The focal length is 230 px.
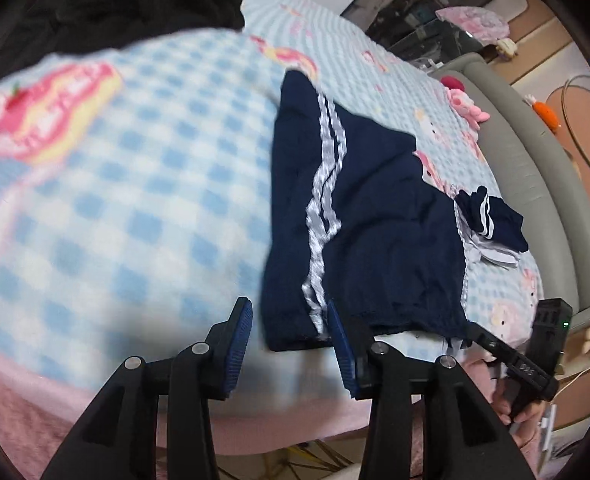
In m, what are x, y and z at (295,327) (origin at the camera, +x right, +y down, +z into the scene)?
(0.000, 0.046, 0.117)

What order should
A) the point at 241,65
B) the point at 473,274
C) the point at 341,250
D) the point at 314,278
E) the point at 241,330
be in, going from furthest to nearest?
1. the point at 473,274
2. the point at 241,65
3. the point at 341,250
4. the point at 314,278
5. the point at 241,330

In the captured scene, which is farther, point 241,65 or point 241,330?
point 241,65

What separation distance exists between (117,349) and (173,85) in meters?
0.18

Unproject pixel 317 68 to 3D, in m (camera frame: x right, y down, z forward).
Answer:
(0.037, -0.276, 0.305)

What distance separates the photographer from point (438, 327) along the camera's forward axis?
7.38 inches

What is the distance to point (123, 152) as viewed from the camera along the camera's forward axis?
0.328 feet

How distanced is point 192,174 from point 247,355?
103 mm

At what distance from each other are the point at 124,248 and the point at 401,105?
2.131 feet

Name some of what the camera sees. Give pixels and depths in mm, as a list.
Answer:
- navy shorts (369,227): 184 mm

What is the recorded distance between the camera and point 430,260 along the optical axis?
21.4 cm

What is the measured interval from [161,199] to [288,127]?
124 mm

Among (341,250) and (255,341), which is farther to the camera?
(341,250)

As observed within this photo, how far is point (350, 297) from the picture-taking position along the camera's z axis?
0.15 meters

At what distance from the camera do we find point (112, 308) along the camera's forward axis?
74mm

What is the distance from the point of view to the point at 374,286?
163 mm

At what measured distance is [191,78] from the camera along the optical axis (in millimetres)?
151

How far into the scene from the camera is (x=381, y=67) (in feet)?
2.00
